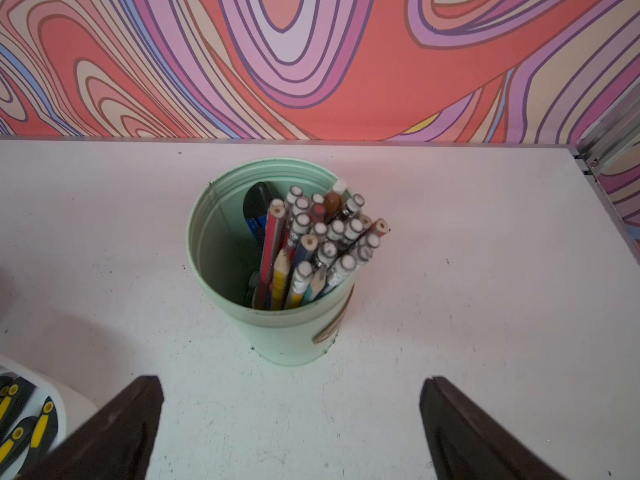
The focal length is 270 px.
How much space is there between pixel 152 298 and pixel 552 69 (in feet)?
1.862

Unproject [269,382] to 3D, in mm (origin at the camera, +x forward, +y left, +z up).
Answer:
(258, 51, -129)

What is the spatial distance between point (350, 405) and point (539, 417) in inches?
6.66

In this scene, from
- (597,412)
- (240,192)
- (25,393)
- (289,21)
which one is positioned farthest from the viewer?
(289,21)

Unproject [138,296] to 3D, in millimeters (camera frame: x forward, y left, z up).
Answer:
(291, 208, -60)

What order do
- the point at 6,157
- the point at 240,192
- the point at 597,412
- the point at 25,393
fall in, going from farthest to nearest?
1. the point at 6,157
2. the point at 597,412
3. the point at 25,393
4. the point at 240,192

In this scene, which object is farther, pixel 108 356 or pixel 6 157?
pixel 6 157

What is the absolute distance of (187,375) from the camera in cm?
25.5

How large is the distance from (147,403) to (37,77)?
0.574 metres

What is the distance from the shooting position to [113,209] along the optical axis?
34.9cm

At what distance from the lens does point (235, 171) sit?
193mm

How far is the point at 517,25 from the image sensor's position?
1.122 ft

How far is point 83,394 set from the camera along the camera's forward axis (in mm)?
238

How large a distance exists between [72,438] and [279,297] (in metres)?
0.091

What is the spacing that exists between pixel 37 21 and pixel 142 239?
319 millimetres

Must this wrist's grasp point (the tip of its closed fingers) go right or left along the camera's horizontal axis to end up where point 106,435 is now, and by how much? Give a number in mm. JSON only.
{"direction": "left", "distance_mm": 47}

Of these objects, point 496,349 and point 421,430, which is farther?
point 496,349

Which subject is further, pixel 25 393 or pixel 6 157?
pixel 6 157

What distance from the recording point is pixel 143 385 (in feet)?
0.270

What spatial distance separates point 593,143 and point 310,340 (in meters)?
0.520

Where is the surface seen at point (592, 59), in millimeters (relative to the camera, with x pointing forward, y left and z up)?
(367, -337, 211)

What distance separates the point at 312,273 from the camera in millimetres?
114

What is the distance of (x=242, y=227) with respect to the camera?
0.732ft

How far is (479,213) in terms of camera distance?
37.3 cm

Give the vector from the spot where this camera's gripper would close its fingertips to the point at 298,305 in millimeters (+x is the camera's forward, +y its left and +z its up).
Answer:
(48, 4, 18)

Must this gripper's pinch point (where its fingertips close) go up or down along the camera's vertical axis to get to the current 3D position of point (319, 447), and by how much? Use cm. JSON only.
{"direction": "down", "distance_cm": 11.8}

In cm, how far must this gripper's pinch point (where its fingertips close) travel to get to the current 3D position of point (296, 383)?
18.3
